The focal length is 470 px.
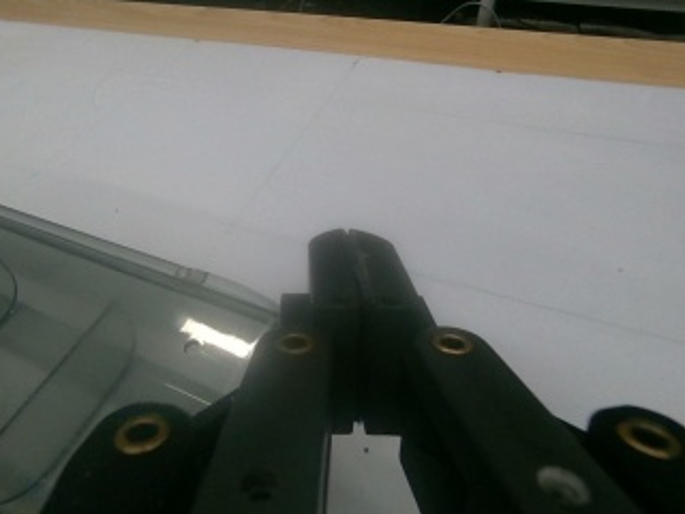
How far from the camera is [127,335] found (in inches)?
6.25

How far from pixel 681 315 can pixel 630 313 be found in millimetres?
15

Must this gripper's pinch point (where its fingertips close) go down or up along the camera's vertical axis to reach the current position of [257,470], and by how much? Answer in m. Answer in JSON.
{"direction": "down", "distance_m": 0.016}

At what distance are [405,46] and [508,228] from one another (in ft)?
0.586

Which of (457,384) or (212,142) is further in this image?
(212,142)

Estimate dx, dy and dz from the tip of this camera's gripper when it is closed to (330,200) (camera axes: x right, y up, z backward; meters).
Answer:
(-0.006, 0.031, -0.088)

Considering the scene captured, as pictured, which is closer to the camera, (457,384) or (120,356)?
(457,384)

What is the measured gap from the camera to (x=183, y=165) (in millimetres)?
222

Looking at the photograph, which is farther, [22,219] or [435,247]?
[22,219]

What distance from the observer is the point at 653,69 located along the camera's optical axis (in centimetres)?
27.2

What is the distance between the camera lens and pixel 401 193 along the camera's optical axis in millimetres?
201

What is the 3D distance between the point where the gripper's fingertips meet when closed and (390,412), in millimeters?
39

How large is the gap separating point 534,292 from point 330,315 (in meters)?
0.108

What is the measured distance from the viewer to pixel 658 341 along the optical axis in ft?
0.492

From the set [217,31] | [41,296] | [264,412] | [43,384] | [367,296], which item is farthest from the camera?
[217,31]

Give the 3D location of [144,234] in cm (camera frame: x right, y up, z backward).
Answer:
(-8.4, 1.0, -19.2)

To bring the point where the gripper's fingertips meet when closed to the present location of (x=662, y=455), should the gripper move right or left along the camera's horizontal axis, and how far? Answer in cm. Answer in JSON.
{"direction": "right", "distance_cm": 3.6}

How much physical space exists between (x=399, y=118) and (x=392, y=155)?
30 mm

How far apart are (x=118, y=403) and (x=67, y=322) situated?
0.143 ft

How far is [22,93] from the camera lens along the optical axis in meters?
0.287

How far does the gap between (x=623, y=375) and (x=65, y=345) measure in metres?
0.181

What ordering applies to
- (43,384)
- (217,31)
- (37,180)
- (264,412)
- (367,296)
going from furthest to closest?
(217,31) > (37,180) > (43,384) > (367,296) > (264,412)

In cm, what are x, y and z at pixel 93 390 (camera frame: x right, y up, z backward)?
(-8.1, -4.3, -14.5)

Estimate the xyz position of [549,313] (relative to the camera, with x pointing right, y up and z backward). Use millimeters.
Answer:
(68, -19, -158)

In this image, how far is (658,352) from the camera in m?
0.147

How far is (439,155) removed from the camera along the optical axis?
0.712 feet

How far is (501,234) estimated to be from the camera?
0.183 meters
